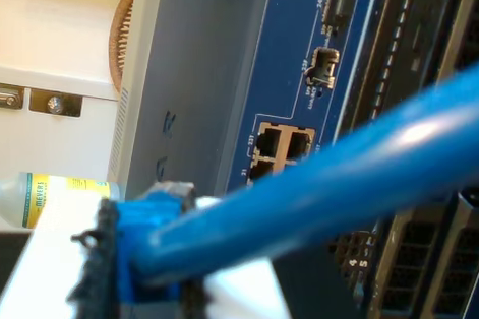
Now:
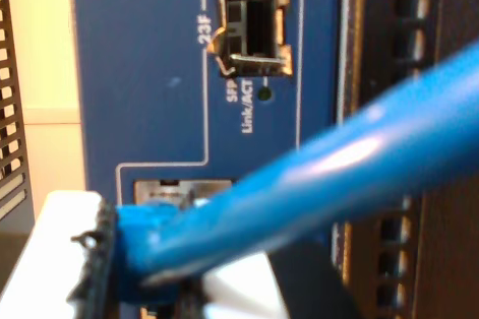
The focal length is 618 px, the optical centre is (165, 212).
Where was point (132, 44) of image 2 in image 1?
[276, 65]
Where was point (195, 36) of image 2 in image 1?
[300, 67]
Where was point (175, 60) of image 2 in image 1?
[290, 75]
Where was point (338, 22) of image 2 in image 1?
[350, 72]
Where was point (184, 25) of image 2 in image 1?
[297, 62]
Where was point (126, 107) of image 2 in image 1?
[266, 90]
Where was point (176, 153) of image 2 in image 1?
[280, 113]
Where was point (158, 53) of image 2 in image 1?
[284, 71]
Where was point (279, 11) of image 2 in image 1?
[332, 64]
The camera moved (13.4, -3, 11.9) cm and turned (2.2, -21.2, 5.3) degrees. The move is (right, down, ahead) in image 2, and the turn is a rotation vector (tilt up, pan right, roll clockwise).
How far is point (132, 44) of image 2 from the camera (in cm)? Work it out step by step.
In image 1: (276, 65)
Lens distortion: small
Without the rotation = (276, 65) rotated by (-2.2, 21.2, -5.3) degrees = (523, 48)
Shift in x = 523 − 132 = 391 px
Pixels from centre = 523 − 165 = 358 px
Depth = (focal length × move right − pixels from centre × move ahead) ÷ shift = (618 × 13.4 − 358 × 11.9) ÷ 391 = (8281.2 − 4260.2) ÷ 391 = 4021 ÷ 391 = 10.3 cm
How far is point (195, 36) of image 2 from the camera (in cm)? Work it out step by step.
In image 1: (300, 67)
Lens distortion: small
Without the rotation = (300, 67) rotated by (-2.2, 21.2, -5.3) degrees = (555, 45)
Shift in x = 555 − 195 = 360 px
Pixels from centre = 555 − 165 = 390 px
Depth = (focal length × move right − pixels from centre × move ahead) ÷ shift = (618 × 13.4 − 390 × 11.9) ÷ 360 = (8281.2 − 4641) ÷ 360 = 3640.2 ÷ 360 = 10.1 cm
